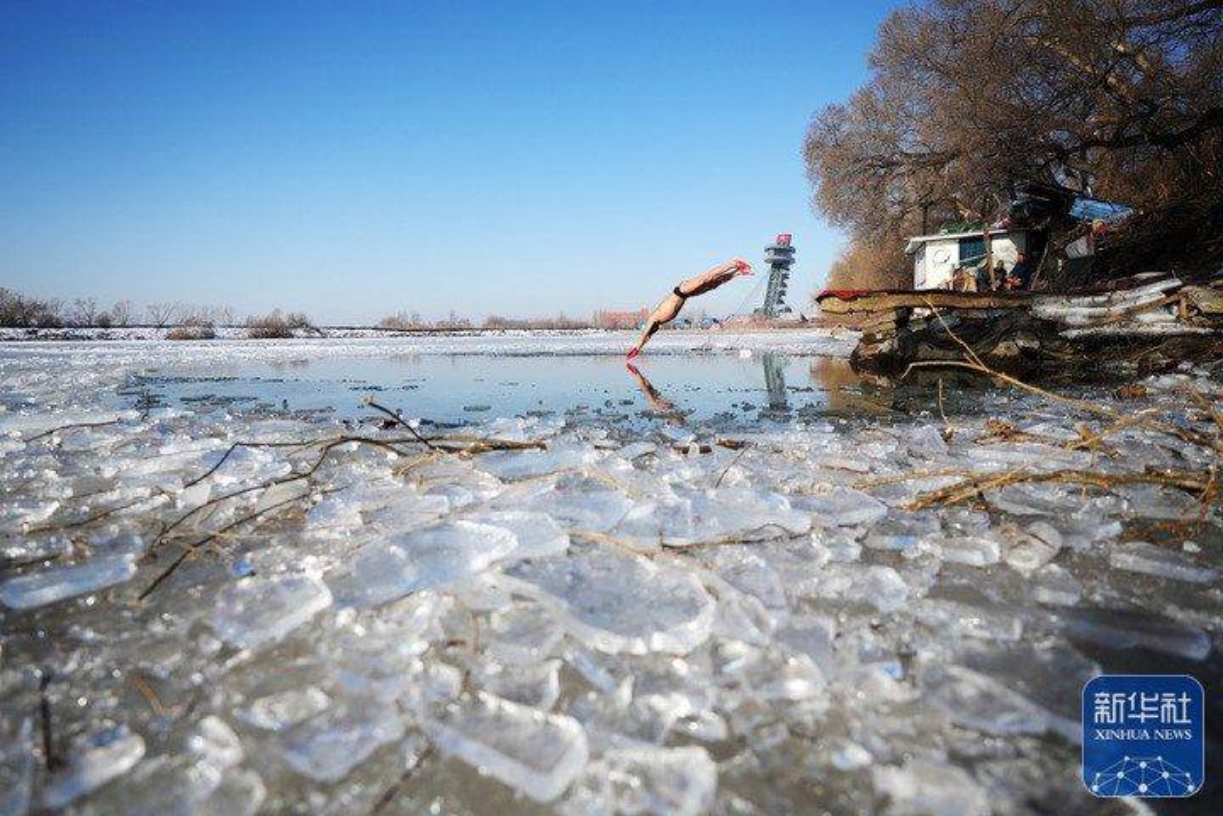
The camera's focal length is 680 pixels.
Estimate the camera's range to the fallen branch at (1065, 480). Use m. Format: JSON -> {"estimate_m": 1.72}
